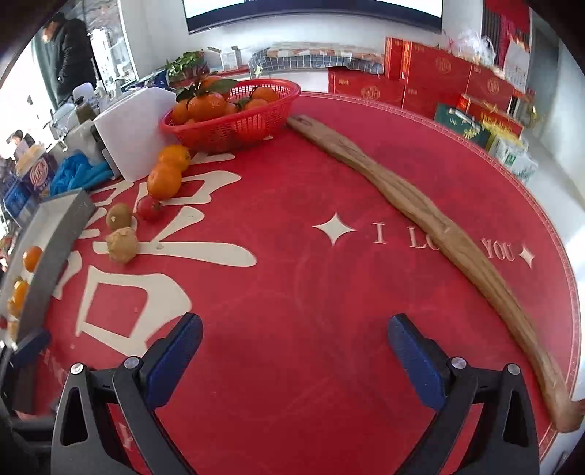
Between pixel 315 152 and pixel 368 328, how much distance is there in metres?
0.171

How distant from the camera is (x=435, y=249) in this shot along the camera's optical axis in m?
0.138

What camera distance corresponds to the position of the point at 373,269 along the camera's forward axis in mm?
133

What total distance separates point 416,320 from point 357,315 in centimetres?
3.6

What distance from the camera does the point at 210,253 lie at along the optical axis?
0.148m

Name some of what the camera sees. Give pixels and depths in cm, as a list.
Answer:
- long curved wooden stick [439,234]: 13.5 cm

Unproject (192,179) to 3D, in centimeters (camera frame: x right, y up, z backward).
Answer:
(-10.1, 6.9, -20.0)

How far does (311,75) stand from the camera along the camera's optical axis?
3.636 ft

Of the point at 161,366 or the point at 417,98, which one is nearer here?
the point at 161,366

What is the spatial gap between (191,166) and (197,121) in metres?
0.050

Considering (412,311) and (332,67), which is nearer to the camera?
(412,311)

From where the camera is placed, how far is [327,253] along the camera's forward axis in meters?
0.142

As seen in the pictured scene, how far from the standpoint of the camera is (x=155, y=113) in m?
0.187

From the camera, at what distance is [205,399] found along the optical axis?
3.72 inches

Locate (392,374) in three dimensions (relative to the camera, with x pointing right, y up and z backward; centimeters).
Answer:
(5.1, -6.5, -9.7)

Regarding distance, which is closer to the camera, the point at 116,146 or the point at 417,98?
the point at 116,146

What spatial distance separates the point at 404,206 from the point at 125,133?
28.2cm

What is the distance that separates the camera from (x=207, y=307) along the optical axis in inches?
4.95
